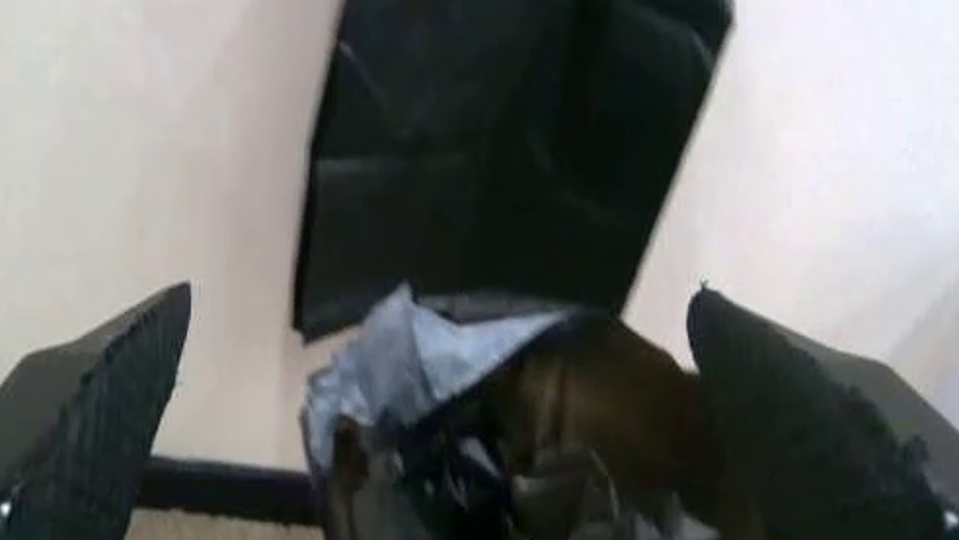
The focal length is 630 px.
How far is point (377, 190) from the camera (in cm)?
47.5
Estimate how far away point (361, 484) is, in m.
0.330
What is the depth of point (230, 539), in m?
0.620
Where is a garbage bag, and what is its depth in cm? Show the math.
Pixel: (538, 6)
Edge pixels: (329, 66), (697, 112)
Size in the image = √((697 - 329)² + (112 - 66)²) = 371 px
True size ≈ 27.9 cm
Distance from the camera = focal length × true size / size in the image = 630 × 27.9 / 371 = 47.4 cm
